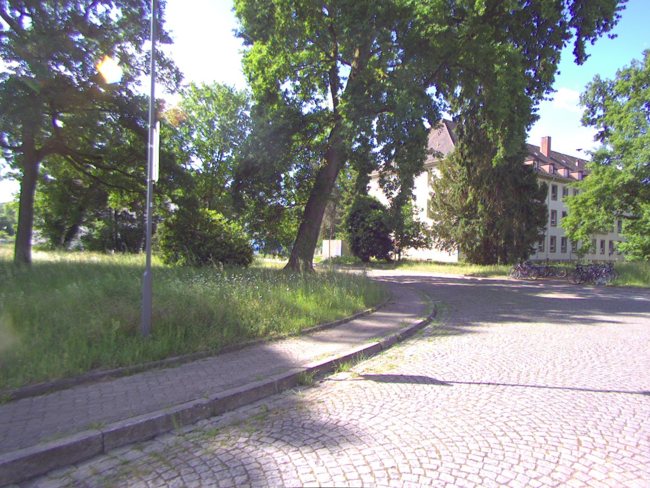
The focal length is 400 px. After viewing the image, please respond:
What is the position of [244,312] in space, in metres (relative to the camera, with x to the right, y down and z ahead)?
(-1.39, 1.13, 6.87)

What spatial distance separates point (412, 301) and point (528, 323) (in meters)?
3.48

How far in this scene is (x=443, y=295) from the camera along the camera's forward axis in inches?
558

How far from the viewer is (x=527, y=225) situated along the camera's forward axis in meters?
30.8

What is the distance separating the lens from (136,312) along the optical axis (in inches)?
226

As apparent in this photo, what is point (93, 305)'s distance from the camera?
6.00 m

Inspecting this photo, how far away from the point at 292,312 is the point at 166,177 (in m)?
17.2

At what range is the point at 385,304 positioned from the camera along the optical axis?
35.3 feet

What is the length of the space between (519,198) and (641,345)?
2657 cm

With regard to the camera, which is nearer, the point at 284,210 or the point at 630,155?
the point at 284,210

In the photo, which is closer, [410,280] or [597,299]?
[597,299]

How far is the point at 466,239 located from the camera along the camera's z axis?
31933mm

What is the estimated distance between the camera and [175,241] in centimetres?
2390

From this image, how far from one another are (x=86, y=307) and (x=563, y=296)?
46.8 ft

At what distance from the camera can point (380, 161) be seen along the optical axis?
46.1 ft

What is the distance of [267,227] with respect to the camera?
22.4 meters

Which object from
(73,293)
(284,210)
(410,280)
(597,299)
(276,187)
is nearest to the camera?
(73,293)

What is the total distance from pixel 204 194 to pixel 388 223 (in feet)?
106

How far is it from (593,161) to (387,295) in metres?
36.1

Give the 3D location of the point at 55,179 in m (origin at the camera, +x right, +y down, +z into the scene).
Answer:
(-26.87, -6.11, 40.27)

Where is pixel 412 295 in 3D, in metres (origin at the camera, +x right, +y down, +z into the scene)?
(2.91, 1.65, 13.35)

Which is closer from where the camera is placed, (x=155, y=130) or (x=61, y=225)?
(x=155, y=130)

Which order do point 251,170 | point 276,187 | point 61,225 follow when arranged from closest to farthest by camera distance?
point 251,170, point 276,187, point 61,225
